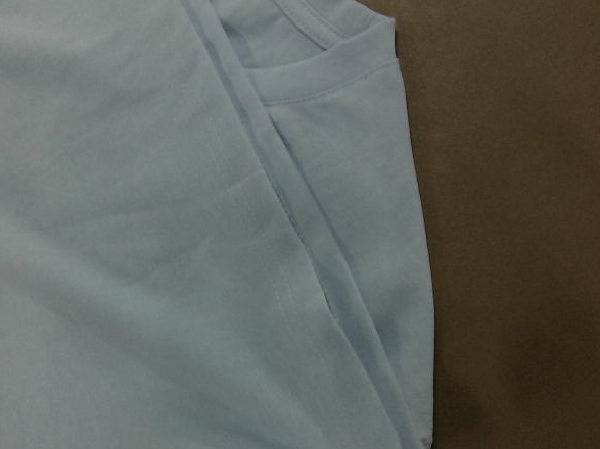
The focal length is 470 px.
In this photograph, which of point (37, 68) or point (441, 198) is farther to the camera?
point (37, 68)

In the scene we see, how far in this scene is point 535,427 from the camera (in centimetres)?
16.7

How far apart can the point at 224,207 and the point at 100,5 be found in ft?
0.46

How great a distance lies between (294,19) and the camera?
0.22 meters

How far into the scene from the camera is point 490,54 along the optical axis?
19.0cm

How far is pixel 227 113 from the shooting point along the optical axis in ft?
0.73

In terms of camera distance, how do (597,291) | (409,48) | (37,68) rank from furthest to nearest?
(37,68)
(409,48)
(597,291)

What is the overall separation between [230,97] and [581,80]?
0.15m

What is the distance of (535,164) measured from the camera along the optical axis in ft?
0.59

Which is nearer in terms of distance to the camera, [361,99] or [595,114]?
[595,114]

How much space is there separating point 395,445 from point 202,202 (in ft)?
0.43

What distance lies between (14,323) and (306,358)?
157 mm

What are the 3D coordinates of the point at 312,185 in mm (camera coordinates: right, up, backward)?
(5, 17, -204)

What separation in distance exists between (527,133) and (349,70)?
0.255 feet

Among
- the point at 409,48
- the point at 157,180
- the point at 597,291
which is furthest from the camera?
the point at 157,180

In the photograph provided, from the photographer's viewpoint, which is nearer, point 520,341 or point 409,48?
point 520,341

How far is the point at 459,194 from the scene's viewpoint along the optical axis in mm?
185

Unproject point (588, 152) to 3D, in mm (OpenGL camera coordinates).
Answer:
(106, 27, -174)

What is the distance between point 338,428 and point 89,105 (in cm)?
20.1

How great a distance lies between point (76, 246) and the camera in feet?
0.78

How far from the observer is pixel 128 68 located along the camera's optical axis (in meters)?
0.24

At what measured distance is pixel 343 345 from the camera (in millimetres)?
191

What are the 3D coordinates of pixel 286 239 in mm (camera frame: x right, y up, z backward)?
(-6, -6, -204)
